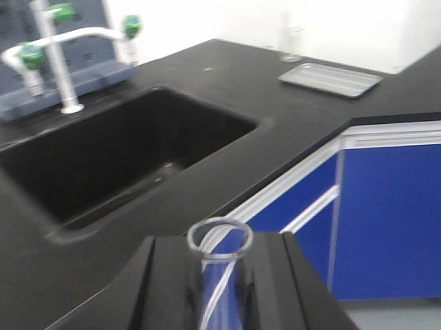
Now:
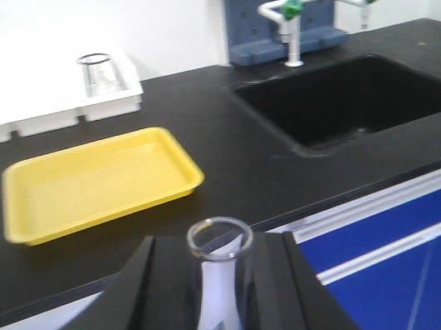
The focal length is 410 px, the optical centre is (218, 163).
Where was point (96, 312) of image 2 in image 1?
on the gripper
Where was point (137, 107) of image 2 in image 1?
out of view
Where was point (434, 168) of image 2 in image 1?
hidden
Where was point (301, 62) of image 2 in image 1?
[80, 107]
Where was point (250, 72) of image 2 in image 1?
[17, 128]
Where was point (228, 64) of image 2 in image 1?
out of view
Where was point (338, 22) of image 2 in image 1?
[120, 54]
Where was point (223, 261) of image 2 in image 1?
moved
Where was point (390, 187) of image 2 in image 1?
hidden
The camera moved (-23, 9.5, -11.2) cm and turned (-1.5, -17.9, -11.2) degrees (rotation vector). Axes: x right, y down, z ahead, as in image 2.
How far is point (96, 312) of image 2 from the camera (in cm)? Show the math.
Match in image 1: it moves with the camera, so can't triangulate
Depth ≈ 8.4 cm
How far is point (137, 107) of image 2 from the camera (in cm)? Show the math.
Match in image 1: out of view, so can't triangulate
Depth ≈ 107.5 cm
